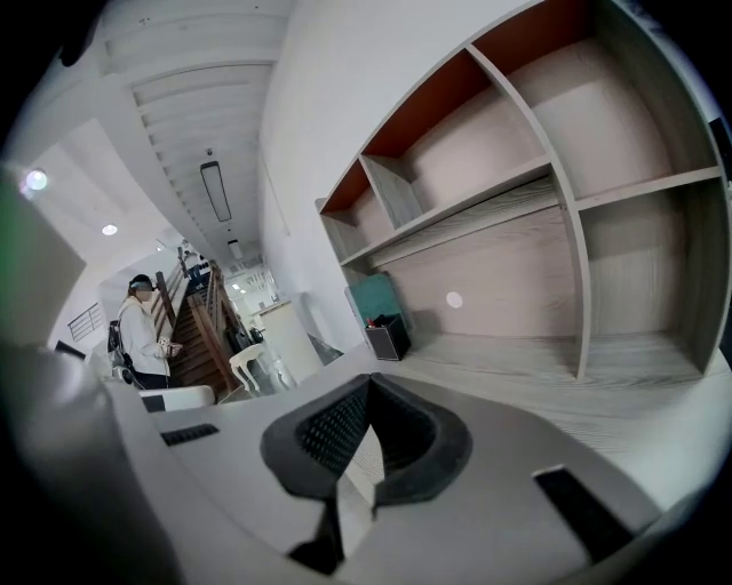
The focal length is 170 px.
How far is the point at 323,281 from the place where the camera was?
121.2 cm

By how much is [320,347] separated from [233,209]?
8.857 ft

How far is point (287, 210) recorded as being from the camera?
1.269 meters

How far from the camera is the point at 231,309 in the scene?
3.242 metres

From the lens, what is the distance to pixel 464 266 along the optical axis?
1.304 feet

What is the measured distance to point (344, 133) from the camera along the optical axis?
49.5 cm

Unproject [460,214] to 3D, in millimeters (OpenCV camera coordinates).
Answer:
(199, -172, 336)

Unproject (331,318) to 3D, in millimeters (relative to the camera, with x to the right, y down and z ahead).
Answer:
(-322, 218, 1407)

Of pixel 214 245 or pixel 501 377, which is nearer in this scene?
pixel 501 377

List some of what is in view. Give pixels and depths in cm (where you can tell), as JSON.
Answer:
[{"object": "person", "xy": [140, 333]}, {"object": "holder", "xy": [389, 337], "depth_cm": 47.1}]

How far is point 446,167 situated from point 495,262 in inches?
9.60

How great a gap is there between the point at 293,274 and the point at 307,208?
1.117m

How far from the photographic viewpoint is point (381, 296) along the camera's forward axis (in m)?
0.613

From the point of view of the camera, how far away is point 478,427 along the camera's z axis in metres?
0.202

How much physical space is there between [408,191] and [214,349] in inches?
104.21

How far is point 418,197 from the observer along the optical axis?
41.9cm

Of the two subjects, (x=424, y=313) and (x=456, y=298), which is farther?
(x=424, y=313)

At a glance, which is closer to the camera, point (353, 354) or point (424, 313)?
point (424, 313)
